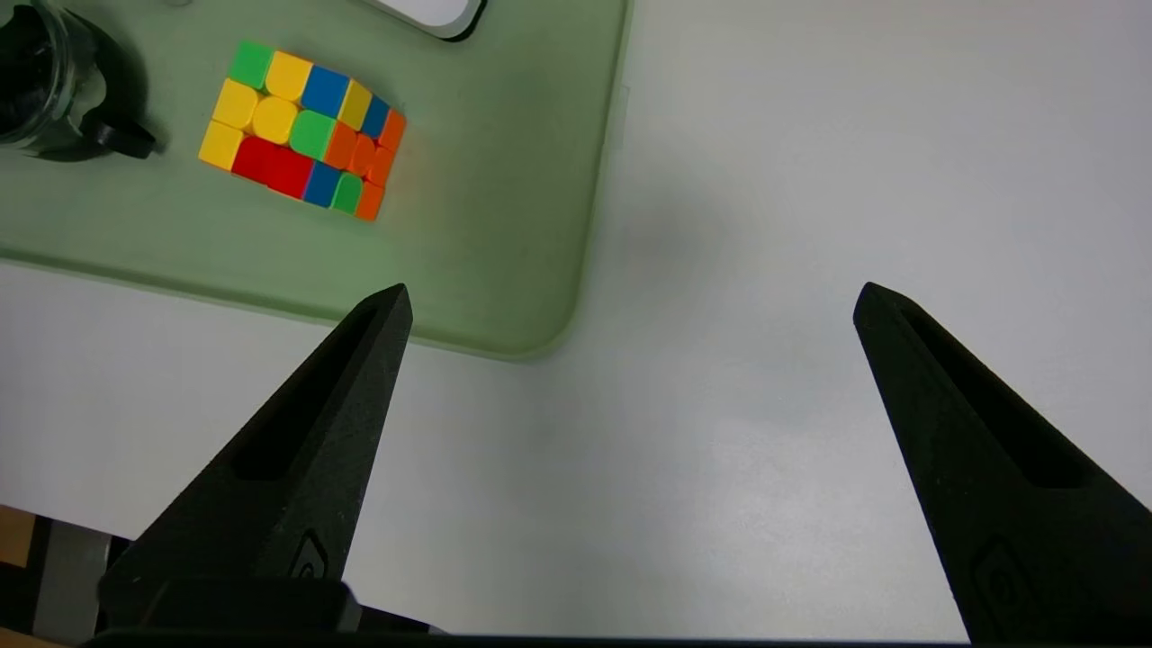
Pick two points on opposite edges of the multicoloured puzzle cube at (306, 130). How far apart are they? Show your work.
Actual span ≈ 5.4 cm
Opposite edges: (283, 193), (329, 71)
Span in the image = √((329 − 283)² + (193 − 71)²) = 130 px
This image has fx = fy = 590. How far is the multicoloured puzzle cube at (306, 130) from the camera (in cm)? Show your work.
Distance from the camera = focal length × actual span ÷ span in the image = 590 × 5.4 ÷ 130 = 24.5 cm
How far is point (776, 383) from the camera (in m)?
0.269
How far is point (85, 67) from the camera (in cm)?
28.5
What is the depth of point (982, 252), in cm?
25.5
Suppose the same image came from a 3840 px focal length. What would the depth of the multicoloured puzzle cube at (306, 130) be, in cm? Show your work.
Distance from the camera = focal length × actual span ÷ span in the image = 3840 × 5.4 ÷ 130 = 159.5 cm
